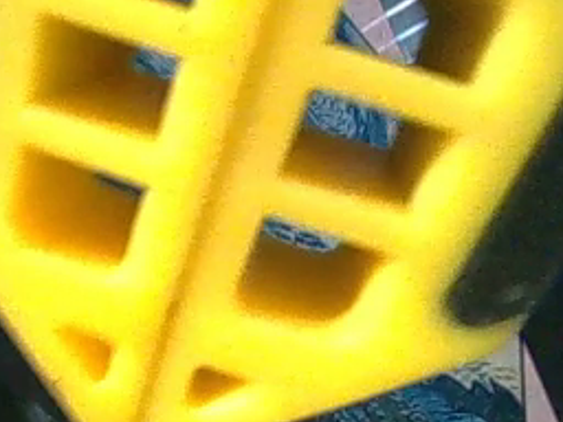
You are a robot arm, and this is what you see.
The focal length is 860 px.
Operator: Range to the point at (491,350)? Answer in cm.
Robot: 6.8 centimetres
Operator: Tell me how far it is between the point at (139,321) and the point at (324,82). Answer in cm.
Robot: 2.6 centimetres
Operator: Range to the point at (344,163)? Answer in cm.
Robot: 6.5 centimetres
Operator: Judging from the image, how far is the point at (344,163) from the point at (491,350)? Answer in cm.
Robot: 1.9 centimetres
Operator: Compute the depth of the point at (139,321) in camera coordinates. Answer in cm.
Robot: 7.1 centimetres
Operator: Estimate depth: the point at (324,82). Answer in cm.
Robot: 5.7 centimetres
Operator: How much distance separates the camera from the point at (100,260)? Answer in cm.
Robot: 7.0 centimetres
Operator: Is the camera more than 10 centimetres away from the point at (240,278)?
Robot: no
